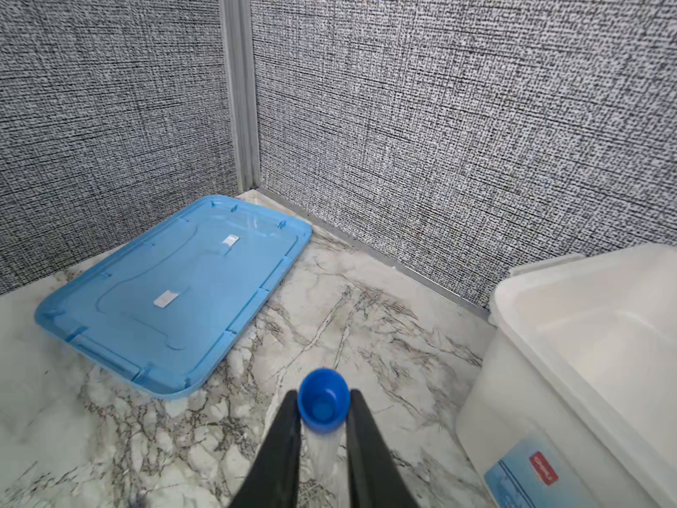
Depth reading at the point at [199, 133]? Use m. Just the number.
0.554
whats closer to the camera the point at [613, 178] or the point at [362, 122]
point at [613, 178]
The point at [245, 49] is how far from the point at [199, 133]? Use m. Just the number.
0.175
